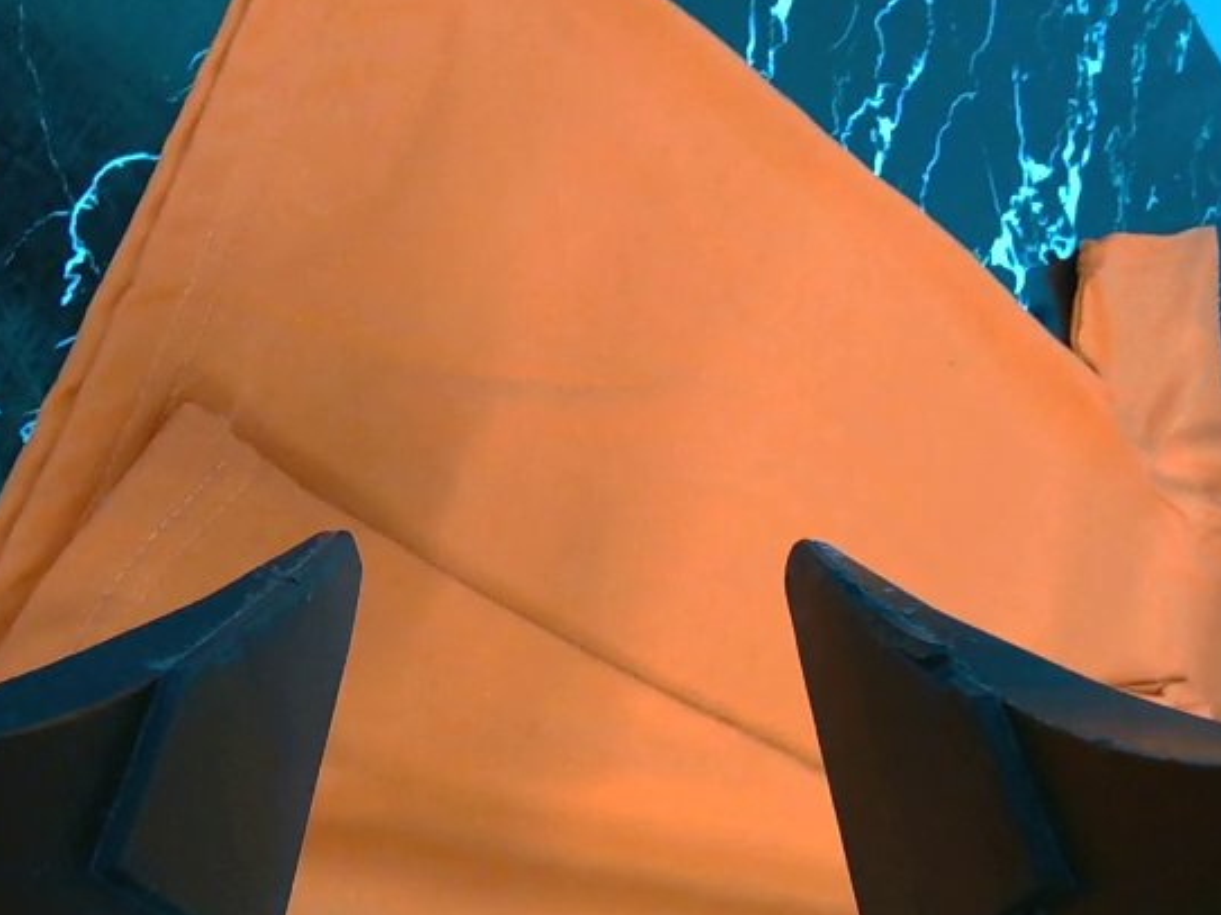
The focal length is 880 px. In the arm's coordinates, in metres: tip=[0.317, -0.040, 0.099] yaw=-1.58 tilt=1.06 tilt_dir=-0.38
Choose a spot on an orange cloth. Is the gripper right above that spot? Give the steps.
Orange cloth: at (493, 284)
Going straight down, the gripper lands at: (380, 553)
Gap right in the picture ≈ 0.029 m
Gap up in the picture ≈ 0.074 m
Picture right, in the arm's axes = (cos(yaw), sin(yaw)) = (cos(-1.58), sin(-1.58)) = (-0.009, -1.000)
Picture up, in the arm's axes = (-sin(yaw), cos(yaw)) = (1.000, -0.009)
Move = gap right × picture right + gap up × picture up = 0.029 × (-0.009, -1.000) + 0.074 × (1.000, -0.009) = (0.074, -0.030) m
New position = tip + move = (0.317, -0.040) + (0.074, -0.030) = (0.391, -0.070) m
Length of the move = √(0.074² + (-0.030)²) = 0.080 m
Lined up (within 0.02 m)? 0.080 ≥ 0.02, so no
